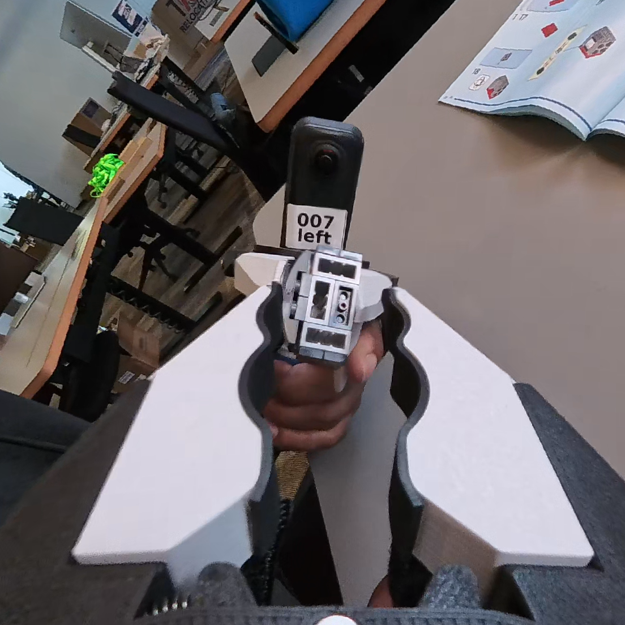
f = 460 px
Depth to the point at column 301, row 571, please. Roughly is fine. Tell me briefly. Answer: Estimated at 29 cm.
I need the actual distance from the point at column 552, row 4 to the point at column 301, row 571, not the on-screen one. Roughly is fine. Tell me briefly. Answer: Estimated: 50 cm.
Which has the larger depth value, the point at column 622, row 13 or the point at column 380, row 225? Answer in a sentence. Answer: It would be the point at column 380, row 225.
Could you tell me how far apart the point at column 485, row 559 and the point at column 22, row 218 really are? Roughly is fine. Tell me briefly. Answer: Looks like 359 cm.
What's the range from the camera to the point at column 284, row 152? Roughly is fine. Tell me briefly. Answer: Estimated at 147 cm.
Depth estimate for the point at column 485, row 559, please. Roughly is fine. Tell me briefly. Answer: Estimated at 6 cm.
